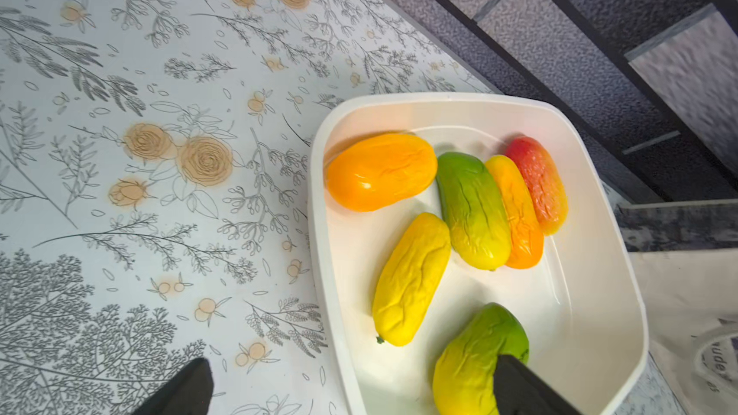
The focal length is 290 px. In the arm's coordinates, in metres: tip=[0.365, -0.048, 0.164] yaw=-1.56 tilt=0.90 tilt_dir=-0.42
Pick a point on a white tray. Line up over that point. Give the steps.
White tray: pixel (574, 299)
Spot straight below the gripper: (258, 335)
Error right in the image ≈ 0.379 m
Error up in the image ≈ 0.028 m
Image right, in the arm's axes = (cos(yaw), sin(yaw)) = (cos(-1.56), sin(-1.56)) = (0.011, -1.000)
Image up, in the arm's axes = (-sin(yaw), cos(yaw)) = (1.000, 0.011)
Move = error right · image right + error up · image up = 0.379 · (0.011, -1.000) + 0.028 · (1.000, 0.011) = (0.032, -0.379) m
New position = tip + move = (0.365, -0.048) + (0.032, -0.379) = (0.397, -0.427) m
Length of the move = √(0.032² + (-0.379)²) = 0.380 m
Lined up to begin with (within 0.02 m)? 0.380 ≥ 0.02, so no
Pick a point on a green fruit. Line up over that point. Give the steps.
Green fruit: pixel (475, 218)
Spot straight below the gripper: (258, 335)
Error right in the image ≈ 0.194 m
Error up in the image ≈ 0.098 m
Image right, in the arm's axes = (cos(yaw), sin(yaw)) = (cos(-1.56), sin(-1.56)) = (0.011, -1.000)
Image up, in the arm's axes = (-sin(yaw), cos(yaw)) = (1.000, 0.011)
Move = error right · image right + error up · image up = 0.194 · (0.011, -1.000) + 0.098 · (1.000, 0.011) = (0.100, -0.193) m
New position = tip + move = (0.365, -0.048) + (0.100, -0.193) = (0.465, -0.241) m
Length of the move = √(0.100² + (-0.193)²) = 0.217 m
Lined up to begin with (within 0.02 m)? 0.217 ≥ 0.02, so no
